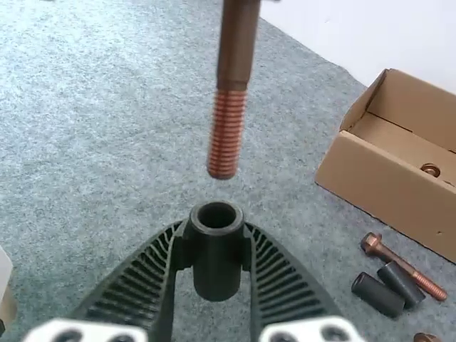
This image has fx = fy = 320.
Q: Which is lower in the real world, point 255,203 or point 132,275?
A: Point 255,203.
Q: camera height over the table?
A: 23.0 cm.
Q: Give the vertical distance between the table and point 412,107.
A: 3.2 cm.
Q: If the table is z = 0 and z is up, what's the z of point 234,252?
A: 12.6 cm.
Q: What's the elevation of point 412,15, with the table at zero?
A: 10.9 cm.
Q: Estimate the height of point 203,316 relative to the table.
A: 0.0 cm.
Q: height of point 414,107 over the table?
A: 3.3 cm.
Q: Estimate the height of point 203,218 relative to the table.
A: 13.0 cm.
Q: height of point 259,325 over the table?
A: 14.9 cm.
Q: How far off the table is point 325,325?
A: 15.7 cm.
